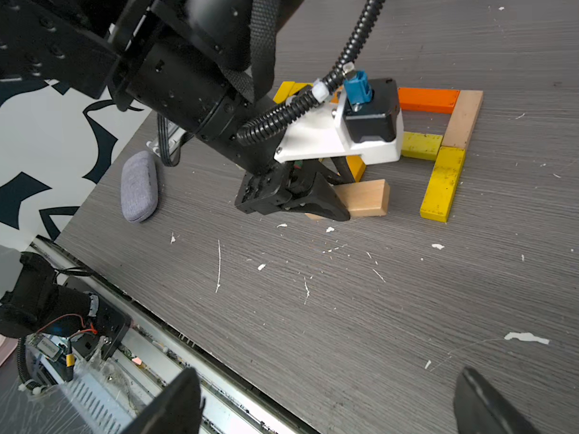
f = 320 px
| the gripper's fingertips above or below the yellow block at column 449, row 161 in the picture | below |
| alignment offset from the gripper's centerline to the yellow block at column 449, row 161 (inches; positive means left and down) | [-5.2, 1.6] |
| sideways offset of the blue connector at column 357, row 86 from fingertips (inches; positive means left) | -0.5 |
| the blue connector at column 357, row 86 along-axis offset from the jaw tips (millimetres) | 138 |
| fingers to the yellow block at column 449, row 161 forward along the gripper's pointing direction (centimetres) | 29.6 |
